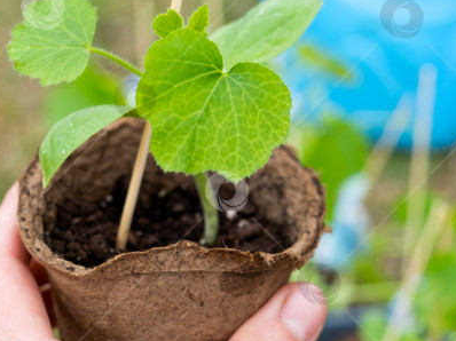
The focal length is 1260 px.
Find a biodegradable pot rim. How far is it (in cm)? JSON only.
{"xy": [170, 252], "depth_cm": 34.4}
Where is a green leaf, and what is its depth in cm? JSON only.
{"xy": [210, 108], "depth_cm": 33.3}
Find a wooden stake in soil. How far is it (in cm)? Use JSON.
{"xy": [147, 125], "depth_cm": 35.8}
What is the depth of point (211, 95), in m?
0.333
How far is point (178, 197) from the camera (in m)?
0.406
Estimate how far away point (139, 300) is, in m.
0.358
